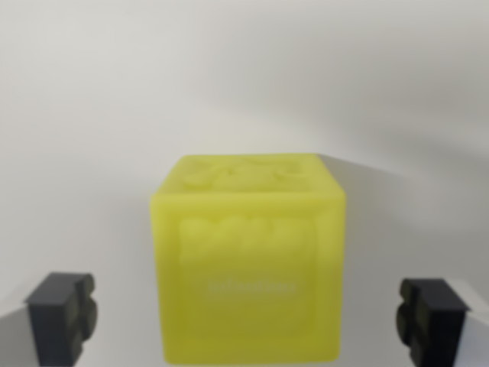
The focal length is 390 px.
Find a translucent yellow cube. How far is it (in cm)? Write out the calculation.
Position in the image: (248, 227)
Opposite edges: (155, 261), (342, 257)
Size in pixels = √((342 - 155)² + (261 - 257)²) = 187 px
Real size ≈ 5.3 cm
Depth = focal length · real size / size in pixels = 390 · 5.3 / 187 = 11.1 cm
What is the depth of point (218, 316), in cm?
11.4
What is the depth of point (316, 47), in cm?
14.3
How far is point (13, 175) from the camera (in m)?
0.156
